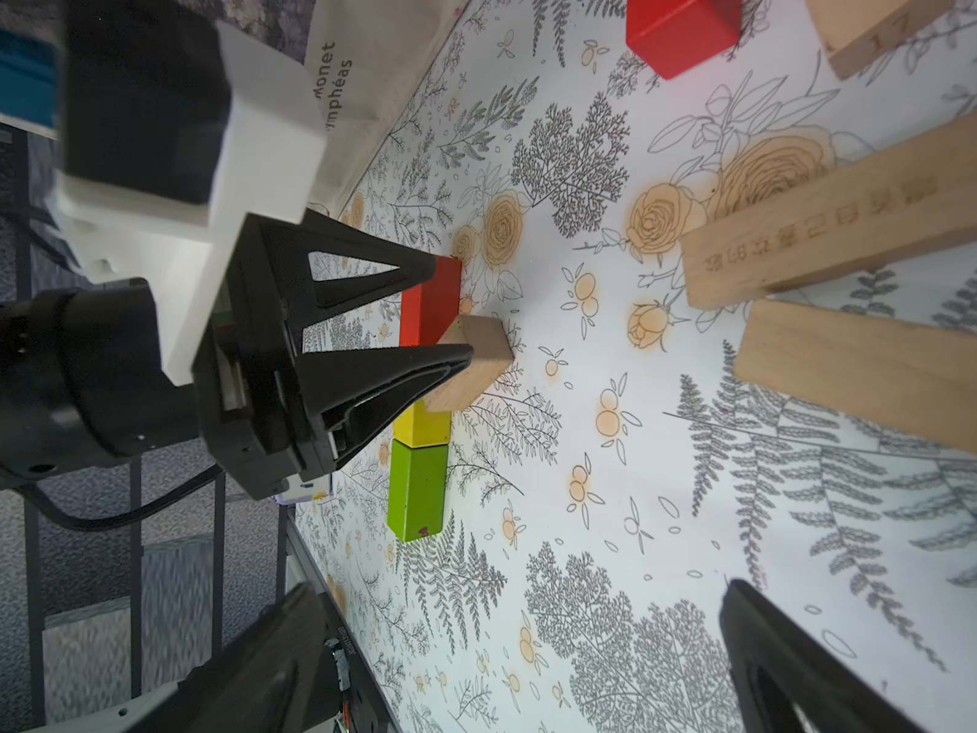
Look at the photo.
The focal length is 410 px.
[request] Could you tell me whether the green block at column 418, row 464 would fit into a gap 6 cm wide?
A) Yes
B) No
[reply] A
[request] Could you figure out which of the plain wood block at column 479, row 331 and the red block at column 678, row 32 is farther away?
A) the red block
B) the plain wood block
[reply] B
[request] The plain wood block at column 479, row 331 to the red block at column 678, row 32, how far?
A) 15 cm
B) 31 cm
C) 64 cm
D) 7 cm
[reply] A
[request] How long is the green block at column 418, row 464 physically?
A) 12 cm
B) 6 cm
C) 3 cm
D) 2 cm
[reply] B
